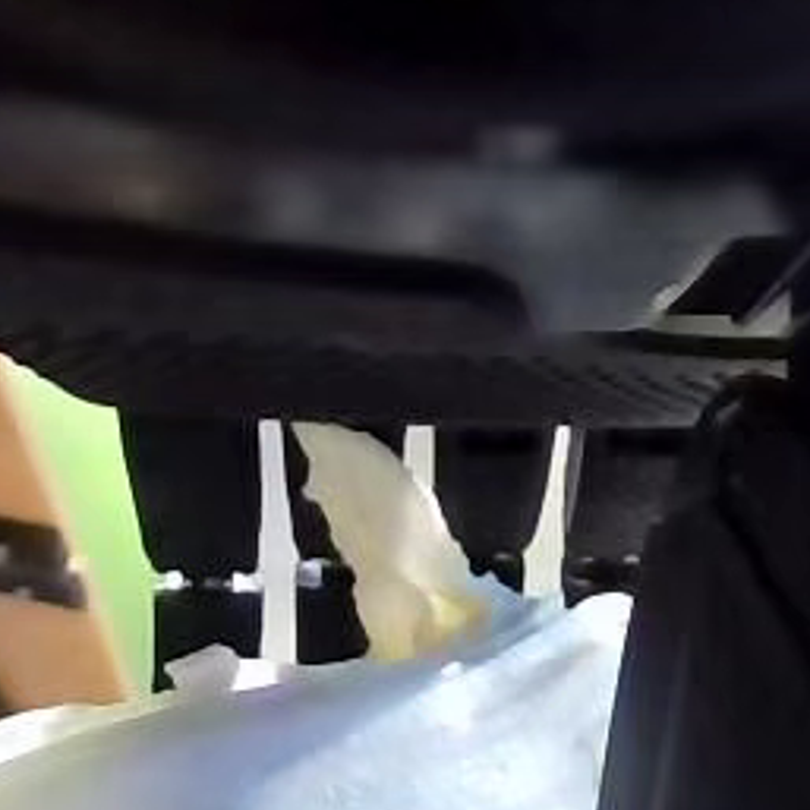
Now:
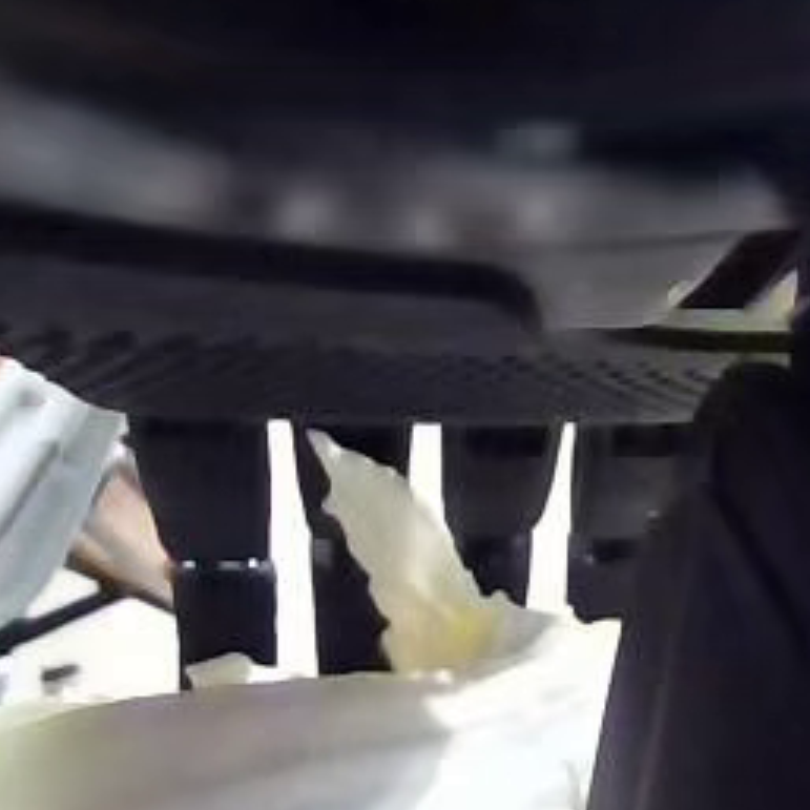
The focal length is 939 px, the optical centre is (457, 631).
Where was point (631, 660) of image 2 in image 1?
on the gripper
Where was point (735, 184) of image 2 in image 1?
on the gripper
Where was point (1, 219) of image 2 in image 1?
on the gripper
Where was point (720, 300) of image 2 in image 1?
on the gripper
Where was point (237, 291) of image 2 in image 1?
on the gripper
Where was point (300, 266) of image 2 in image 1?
on the gripper
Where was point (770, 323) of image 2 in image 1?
on the gripper
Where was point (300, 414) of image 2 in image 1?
on the gripper
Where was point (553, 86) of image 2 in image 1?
on the gripper
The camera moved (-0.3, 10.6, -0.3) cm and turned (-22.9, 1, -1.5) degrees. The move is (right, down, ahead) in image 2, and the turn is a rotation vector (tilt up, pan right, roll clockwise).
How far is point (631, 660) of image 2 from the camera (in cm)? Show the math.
Match in image 1: it moves with the camera, so can't triangulate
Estimated depth ≈ 6.6 cm
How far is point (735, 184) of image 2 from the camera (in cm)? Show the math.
Match in image 1: it moves with the camera, so can't triangulate
Estimated depth ≈ 4.7 cm
